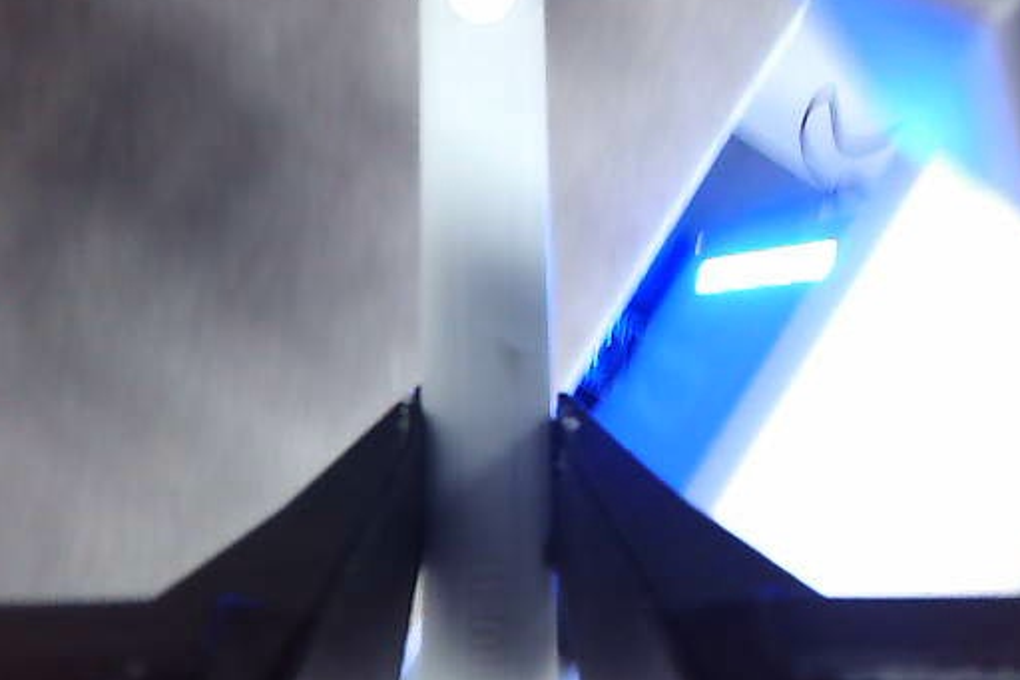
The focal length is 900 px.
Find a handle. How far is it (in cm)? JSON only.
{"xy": [483, 224], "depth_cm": 11.4}
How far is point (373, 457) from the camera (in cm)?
10.9
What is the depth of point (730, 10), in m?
0.25
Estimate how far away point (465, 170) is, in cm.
11.5
